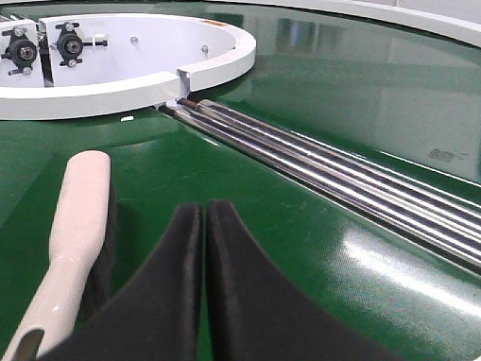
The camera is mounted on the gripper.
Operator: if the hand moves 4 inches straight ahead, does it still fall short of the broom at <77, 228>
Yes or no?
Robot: yes
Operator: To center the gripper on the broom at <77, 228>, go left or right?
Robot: left
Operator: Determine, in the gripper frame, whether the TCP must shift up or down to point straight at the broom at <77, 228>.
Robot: down
